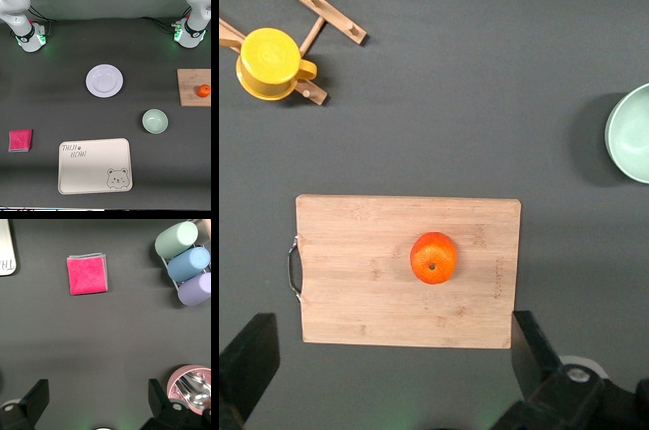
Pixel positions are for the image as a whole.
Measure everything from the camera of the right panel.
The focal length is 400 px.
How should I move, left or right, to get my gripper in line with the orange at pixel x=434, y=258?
right
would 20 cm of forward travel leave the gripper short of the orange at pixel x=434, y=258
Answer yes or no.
yes
